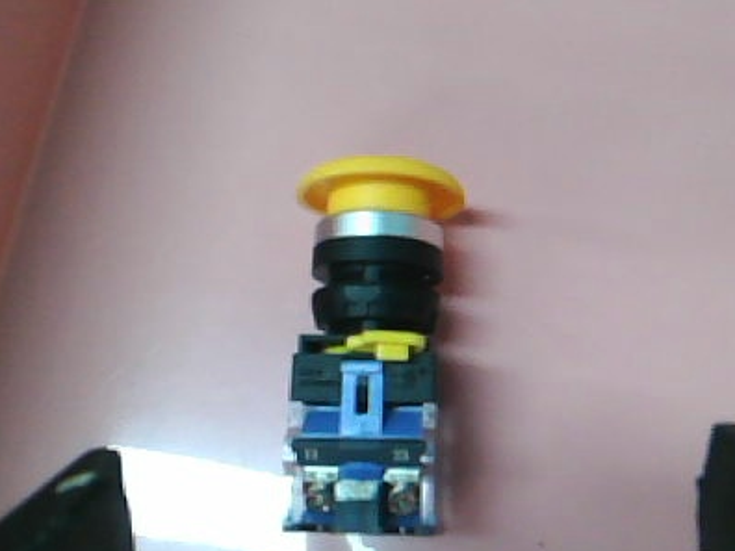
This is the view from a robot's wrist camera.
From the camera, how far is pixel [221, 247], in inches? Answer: 9.1 in
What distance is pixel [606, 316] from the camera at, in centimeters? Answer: 22.2 cm
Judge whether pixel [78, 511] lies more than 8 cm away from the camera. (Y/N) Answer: Y
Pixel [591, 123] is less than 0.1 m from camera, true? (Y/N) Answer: N
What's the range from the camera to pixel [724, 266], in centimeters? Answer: 22.3 cm
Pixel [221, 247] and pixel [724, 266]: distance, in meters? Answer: 0.125 m
